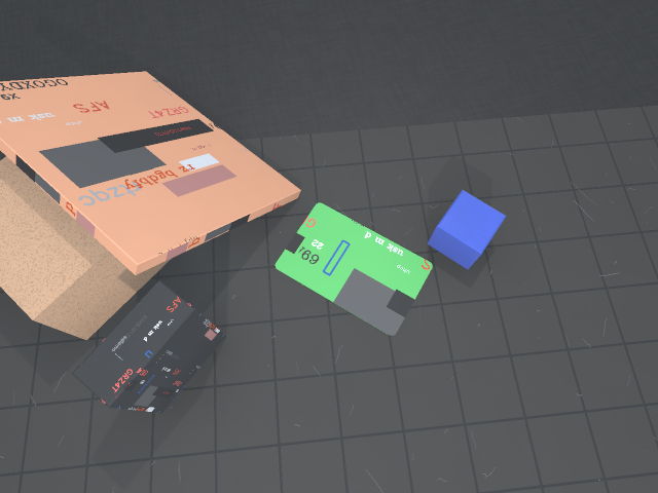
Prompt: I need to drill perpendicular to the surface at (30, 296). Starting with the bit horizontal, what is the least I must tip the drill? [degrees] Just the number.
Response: 90

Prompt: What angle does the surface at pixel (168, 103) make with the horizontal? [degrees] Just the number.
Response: 37

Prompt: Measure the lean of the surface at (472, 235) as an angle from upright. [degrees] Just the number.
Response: 90

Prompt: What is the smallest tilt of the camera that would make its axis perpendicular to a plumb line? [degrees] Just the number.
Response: 69

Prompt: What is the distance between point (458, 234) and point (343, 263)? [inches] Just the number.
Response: 3

